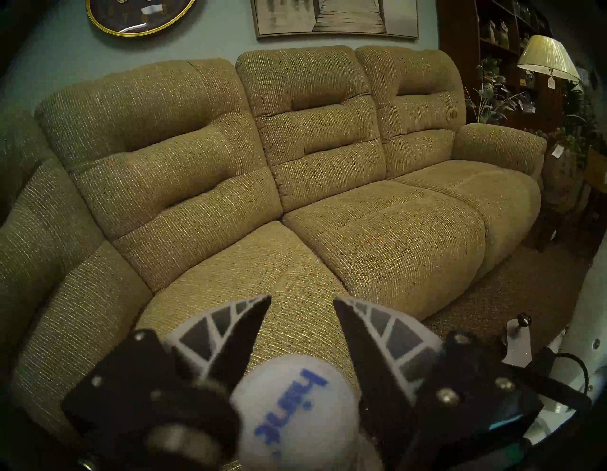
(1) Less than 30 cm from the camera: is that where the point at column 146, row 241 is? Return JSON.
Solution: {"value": false}
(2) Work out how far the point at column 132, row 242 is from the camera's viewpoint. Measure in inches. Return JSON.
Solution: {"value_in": 24.2}
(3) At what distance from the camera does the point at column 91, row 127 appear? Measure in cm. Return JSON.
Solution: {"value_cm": 50.7}
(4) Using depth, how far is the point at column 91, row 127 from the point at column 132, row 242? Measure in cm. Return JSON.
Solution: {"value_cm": 33.9}
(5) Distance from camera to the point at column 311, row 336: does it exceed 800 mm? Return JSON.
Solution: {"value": false}
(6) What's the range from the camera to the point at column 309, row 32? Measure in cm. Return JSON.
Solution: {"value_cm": 113.3}
